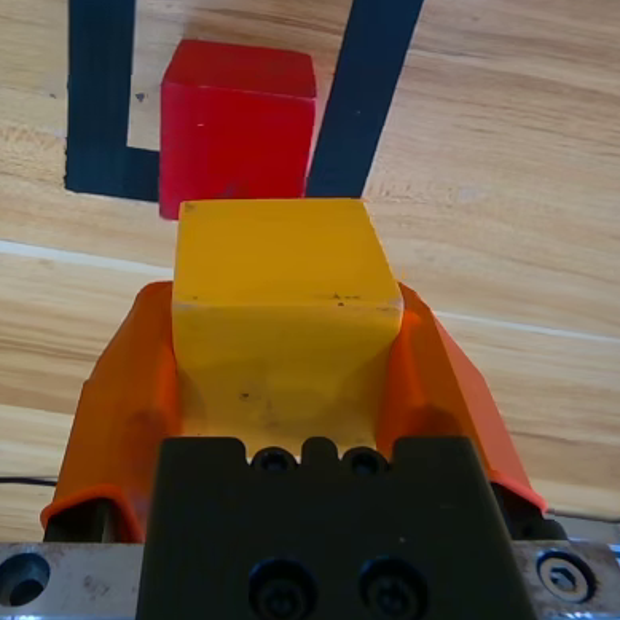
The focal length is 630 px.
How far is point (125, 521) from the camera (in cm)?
8.9
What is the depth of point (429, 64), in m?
0.189
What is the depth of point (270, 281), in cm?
12.1
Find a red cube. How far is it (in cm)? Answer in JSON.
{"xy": [236, 102], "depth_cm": 15.6}
